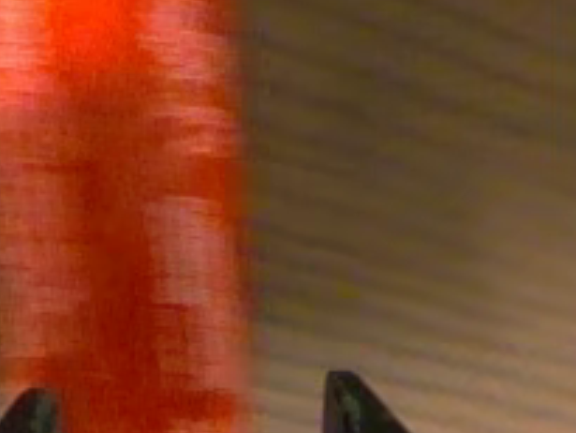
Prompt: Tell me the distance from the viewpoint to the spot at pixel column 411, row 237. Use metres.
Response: 0.122

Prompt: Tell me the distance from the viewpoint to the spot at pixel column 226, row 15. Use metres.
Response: 0.108

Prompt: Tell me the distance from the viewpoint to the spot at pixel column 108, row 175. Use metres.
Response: 0.101

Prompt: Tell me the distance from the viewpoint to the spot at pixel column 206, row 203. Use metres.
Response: 0.107

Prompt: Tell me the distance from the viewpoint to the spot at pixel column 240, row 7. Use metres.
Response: 0.109

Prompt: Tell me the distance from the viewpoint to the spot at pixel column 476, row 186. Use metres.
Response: 0.123

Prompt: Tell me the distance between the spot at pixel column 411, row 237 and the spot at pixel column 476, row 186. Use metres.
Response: 0.011

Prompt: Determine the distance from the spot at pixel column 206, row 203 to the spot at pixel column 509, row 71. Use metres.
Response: 0.044

